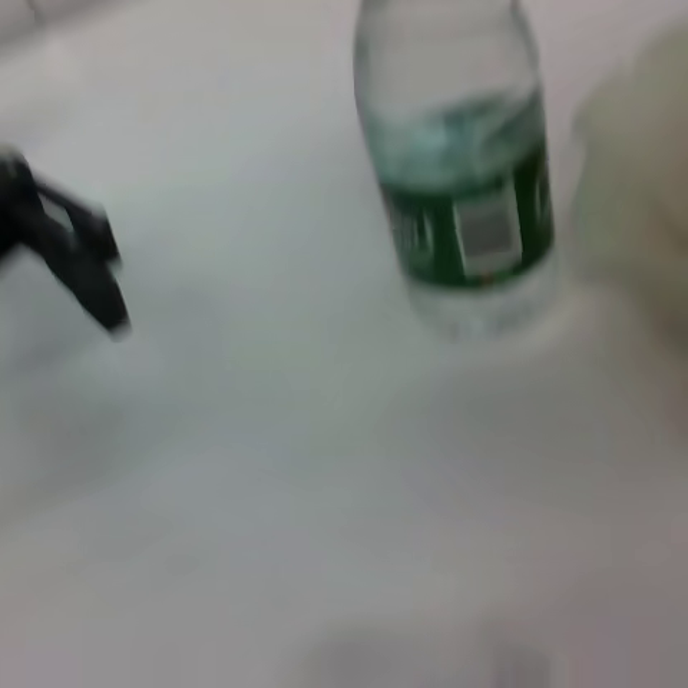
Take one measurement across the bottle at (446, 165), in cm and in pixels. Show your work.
Physical size ≈ 5.5 cm
Edges: (377, 172), (546, 156)
Size in the image = √((546 - 377)² + (172 - 156)²) = 170 px
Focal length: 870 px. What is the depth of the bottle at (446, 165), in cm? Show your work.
Distance = focal length · physical size / size in the image = 870 · 5.5 / 170 = 28.1 cm
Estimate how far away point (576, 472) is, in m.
0.293
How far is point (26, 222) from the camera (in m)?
0.297
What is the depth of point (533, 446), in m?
0.304
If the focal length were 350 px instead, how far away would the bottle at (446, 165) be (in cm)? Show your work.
Distance = focal length · physical size / size in the image = 350 · 5.5 / 170 = 11.3 cm
